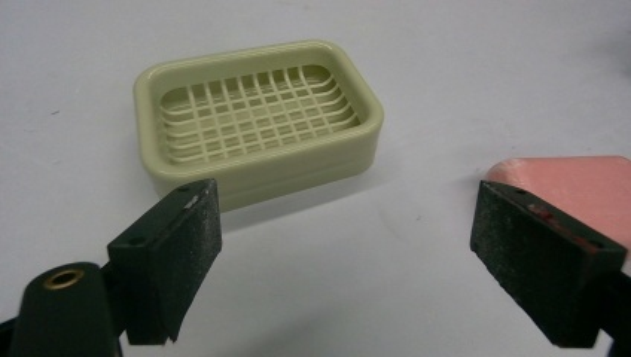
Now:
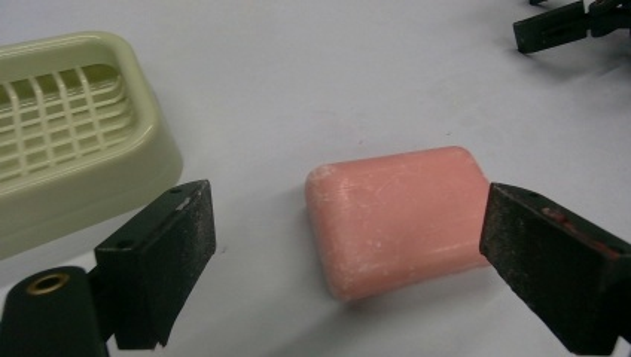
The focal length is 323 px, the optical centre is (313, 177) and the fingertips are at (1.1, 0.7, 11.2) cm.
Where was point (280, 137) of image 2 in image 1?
[446, 136]
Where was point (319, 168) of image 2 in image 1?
[508, 160]
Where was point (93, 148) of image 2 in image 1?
[321, 127]
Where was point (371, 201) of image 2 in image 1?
[557, 190]
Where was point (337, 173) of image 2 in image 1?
[526, 165]
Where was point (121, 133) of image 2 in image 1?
[337, 118]
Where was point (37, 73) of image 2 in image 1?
[275, 68]
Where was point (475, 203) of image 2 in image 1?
out of view
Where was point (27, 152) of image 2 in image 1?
[277, 125]
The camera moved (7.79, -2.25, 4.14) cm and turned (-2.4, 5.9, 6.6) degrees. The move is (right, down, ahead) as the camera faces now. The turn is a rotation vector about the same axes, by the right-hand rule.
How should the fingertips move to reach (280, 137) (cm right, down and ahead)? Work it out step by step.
Same point in image 1: (446, 136)
Lens distortion: small
Without the rotation = (446, 136) rotated by (2.4, -5.9, -6.6) degrees = (403, 111)
Disparity in x = 403 - 280 = 123 px
Pixels from centre = 403 - 313 = 90 px
Depth = (focal length · move right - pixels from centre · move ahead) / disparity = (323 · 7.79 - 90 · 4.14) / 123 = (2516.17 - 372.6) / 123 = 2143.57 / 123 = 17.4 cm
Right of the camera = (x - centre x) · depth / focal length = (280 - 313) · 17.4 / 323 = -1.8 cm
Down from the camera = (y - centre y) · depth / focal length = (137 - 177) · 17.4 / 323 = -2.2 cm
From the fingertips = (right, down, depth) - fingertips = (-1.8, -2.2, 17.4) - (1.1, 0.7, 11.2) = (-2.9, -2.9, 6.2) cm
Between the fingers? no
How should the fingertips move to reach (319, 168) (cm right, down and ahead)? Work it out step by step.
Same point in image 1: (508, 160)
Lens distortion: small
Without the rotation = (508, 160) rotated by (2.4, -5.9, -6.6) degrees = (462, 128)
Disparity in x = 462 - 319 = 143 px
Pixels from centre = 462 - 313 = 149 px
Depth = (focal length · move right - pixels from centre · move ahead) / disparity = (323 · 7.79 - 149 · 4.14) / 143 = (2516.17 - 616.86) / 143 = 1899.31 / 143 = 13.3 cm
Right of the camera = (x - centre x) · depth / focal length = (319 - 313) · 13.3 / 323 = 0.2 cm
Down from the camera = (y - centre y) · depth / focal length = (168 - 177) · 13.3 / 323 = -0.4 cm
From the fingertips = (right, down, depth) - fingertips = (0.2, -0.4, 13.3) - (1.1, 0.7, 11.2) = (-0.9, -1.1, 2.1) cm
Between the fingers? no
